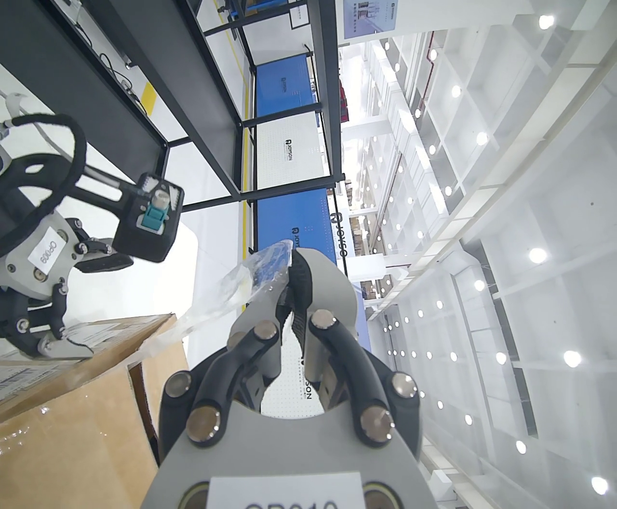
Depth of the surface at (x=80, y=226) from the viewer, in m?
approx. 0.208 metres
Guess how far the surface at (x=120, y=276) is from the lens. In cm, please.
approx. 43.7 centimetres
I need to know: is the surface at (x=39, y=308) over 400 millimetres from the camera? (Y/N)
N
